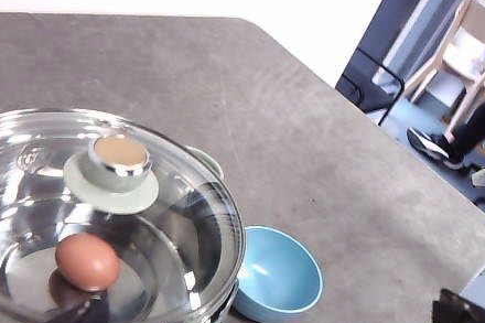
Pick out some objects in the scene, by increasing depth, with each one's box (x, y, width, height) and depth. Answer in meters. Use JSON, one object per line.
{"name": "brown egg", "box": [55, 233, 64, 59], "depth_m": 0.416}
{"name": "blue bowl", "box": [234, 226, 89, 97], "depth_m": 0.587}

